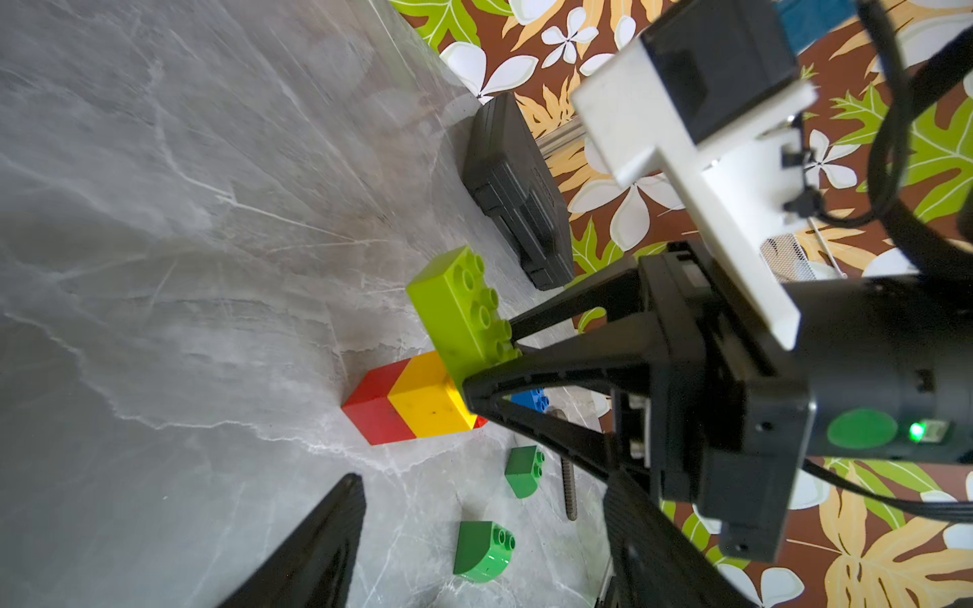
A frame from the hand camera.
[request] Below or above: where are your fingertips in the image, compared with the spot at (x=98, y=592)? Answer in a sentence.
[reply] In the image, the fingertips are above the spot at (x=98, y=592).
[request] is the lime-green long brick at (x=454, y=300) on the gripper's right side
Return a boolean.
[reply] false
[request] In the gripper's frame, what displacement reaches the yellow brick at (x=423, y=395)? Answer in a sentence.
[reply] In the gripper's frame, the offset from the fingertips to the yellow brick at (x=423, y=395) is 31 mm left, 31 mm down and 73 mm forward.
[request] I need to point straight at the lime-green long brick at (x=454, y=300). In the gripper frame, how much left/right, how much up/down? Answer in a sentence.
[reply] The alignment correction needed for the lime-green long brick at (x=454, y=300) in the end effector's frame is 11 mm left and 29 mm up.
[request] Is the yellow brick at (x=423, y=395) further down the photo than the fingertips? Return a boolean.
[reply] False.
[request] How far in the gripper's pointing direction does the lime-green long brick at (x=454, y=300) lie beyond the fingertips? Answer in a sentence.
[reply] The approach depth from the fingertips to the lime-green long brick at (x=454, y=300) is about 55 mm.
